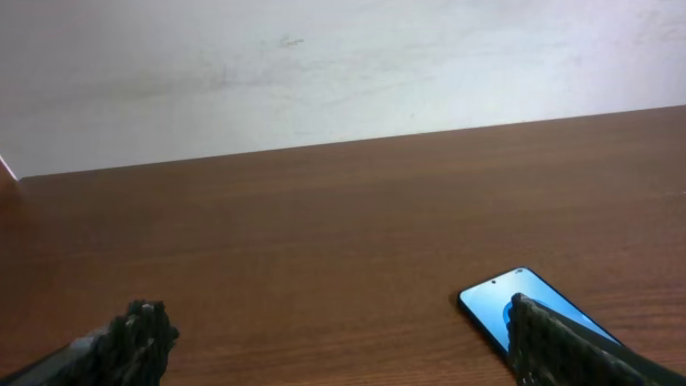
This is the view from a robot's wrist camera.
**Depth check: which is nearer the camera, the spot at column 405, row 316 or the spot at column 250, row 175?**
the spot at column 405, row 316

**Judging from the image, how far is the pale wall at pixel column 321, row 59 from the spot at column 149, row 154, in cm?**
roughly 33.9 cm

**Report the point-to-point distance between the spot at column 672, row 220 and the spot at column 405, row 316. Give it in cm.**
roughly 30.4 cm

